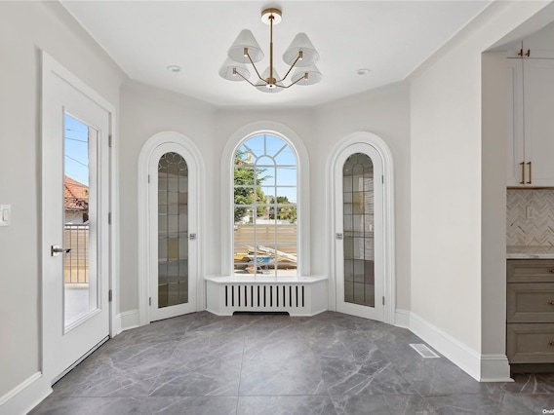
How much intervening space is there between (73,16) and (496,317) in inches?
140

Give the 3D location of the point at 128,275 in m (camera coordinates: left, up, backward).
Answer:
(1.51, -0.69, -3.37)

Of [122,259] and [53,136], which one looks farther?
[122,259]

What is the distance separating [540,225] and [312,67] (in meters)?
2.37

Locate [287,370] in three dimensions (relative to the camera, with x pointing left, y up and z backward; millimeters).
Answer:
(-73, -1205, -2490)

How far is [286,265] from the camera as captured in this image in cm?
417

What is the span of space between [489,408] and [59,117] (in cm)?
332

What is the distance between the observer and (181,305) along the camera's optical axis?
3.79m

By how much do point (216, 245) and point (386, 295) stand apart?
203cm

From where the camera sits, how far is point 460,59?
2664mm

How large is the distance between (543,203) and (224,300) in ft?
10.4

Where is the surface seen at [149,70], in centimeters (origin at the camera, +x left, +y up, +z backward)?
(118, 127, -308)

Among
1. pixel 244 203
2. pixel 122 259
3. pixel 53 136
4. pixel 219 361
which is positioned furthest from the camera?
pixel 244 203

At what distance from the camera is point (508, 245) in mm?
2901

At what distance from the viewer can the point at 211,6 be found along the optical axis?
2137 millimetres

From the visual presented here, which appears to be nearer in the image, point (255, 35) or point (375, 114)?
point (255, 35)

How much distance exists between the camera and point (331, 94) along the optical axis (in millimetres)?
3760

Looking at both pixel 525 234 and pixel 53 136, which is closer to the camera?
pixel 53 136

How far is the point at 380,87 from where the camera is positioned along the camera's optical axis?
356cm

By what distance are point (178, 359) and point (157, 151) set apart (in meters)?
2.13

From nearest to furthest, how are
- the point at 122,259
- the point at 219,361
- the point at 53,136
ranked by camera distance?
1. the point at 53,136
2. the point at 219,361
3. the point at 122,259

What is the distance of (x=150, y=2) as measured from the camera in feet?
6.86

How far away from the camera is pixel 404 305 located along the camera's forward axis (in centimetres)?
352
